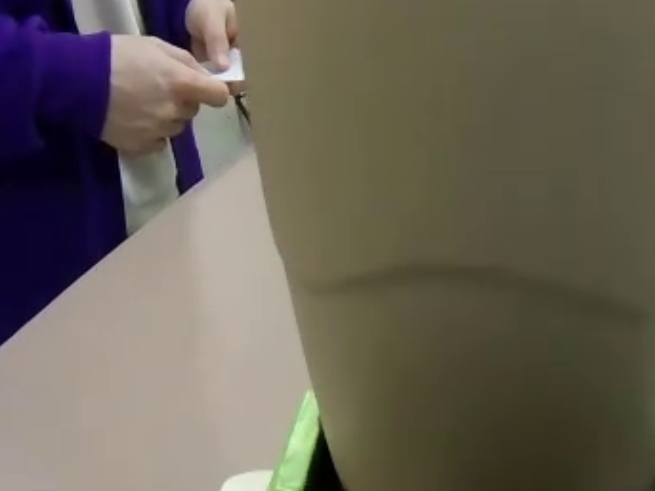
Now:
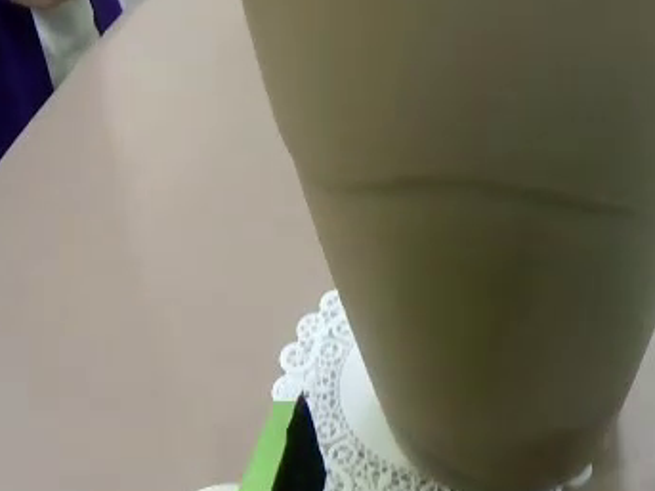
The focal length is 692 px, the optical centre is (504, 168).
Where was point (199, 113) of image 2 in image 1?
[281, 285]
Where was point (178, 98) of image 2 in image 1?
[261, 268]
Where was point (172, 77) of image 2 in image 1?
[257, 247]
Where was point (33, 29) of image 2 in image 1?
[117, 173]
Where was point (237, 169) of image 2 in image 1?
hidden
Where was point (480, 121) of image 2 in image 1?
moved
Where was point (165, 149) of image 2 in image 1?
[245, 313]
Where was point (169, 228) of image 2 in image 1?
[242, 386]
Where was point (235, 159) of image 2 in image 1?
hidden
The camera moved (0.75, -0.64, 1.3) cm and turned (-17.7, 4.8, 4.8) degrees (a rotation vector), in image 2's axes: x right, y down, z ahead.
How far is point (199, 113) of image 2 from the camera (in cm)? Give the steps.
Match in image 1: (281, 285)
Lens distortion: too large to triangulate
Estimated depth ≈ 28.9 cm
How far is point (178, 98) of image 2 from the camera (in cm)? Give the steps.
Match in image 1: (261, 268)
Lens distortion: too large to triangulate
Estimated depth ≈ 29.9 cm
